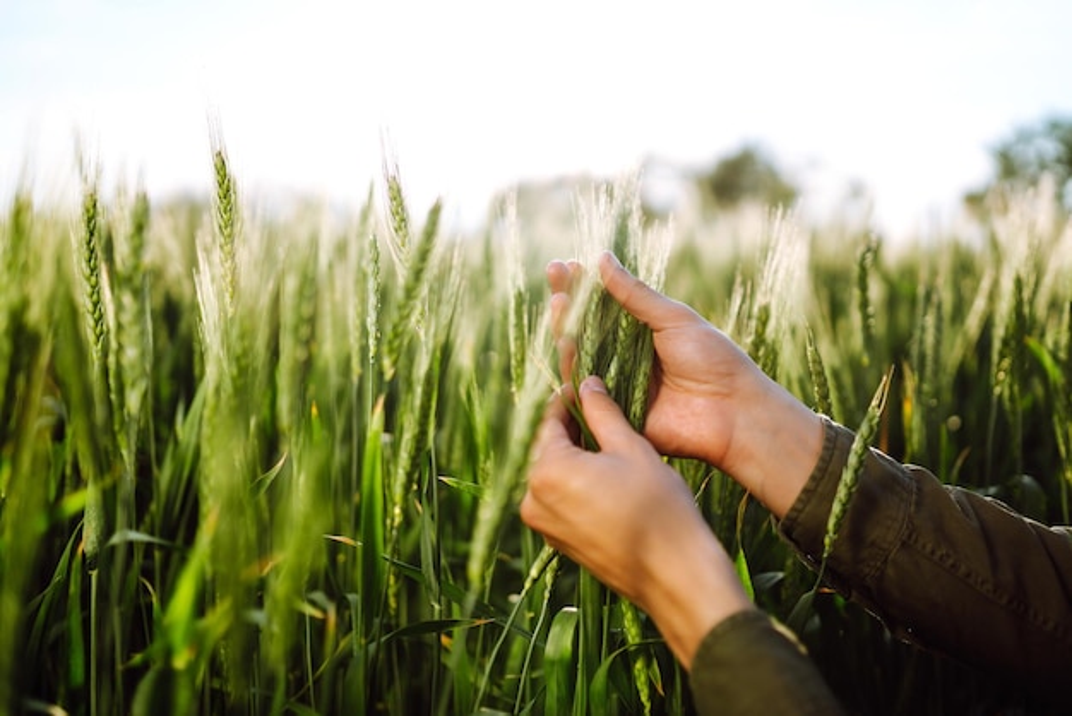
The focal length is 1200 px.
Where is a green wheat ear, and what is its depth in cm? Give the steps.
Pixel: (855, 465)
Edge pixels: (822, 560), (889, 369)
Size in the image = sqrt((889 - 822)^2 + (560 - 369)^2) = 202 px
True size: about 9.0 cm
Depth = focal length * true size / size in the image = 1200 * 9.0 / 202 = 53.5 cm
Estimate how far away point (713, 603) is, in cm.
49.6
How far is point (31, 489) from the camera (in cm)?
44.2
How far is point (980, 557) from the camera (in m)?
0.628
